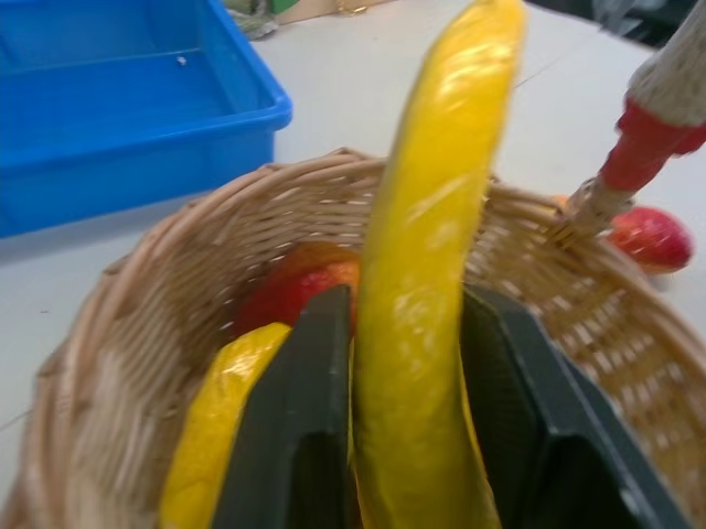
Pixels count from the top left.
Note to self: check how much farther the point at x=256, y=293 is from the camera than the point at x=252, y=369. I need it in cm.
The point at x=256, y=293 sits 4 centimetres further back.

